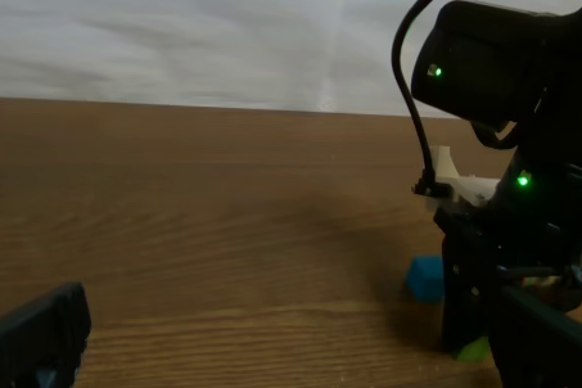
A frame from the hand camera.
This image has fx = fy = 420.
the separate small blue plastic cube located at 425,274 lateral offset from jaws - 11 cm right
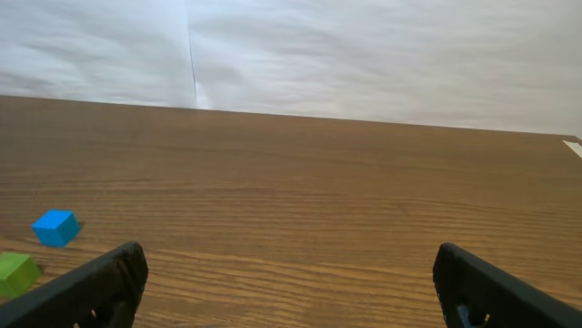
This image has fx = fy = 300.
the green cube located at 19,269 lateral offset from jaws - 24 cm left
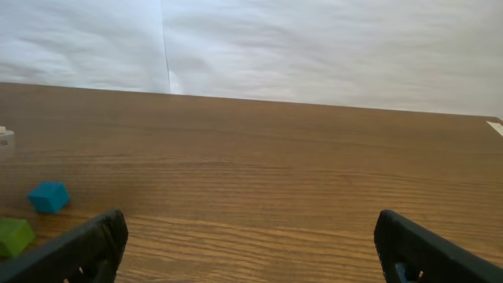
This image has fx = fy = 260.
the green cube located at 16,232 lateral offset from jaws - 24 cm left
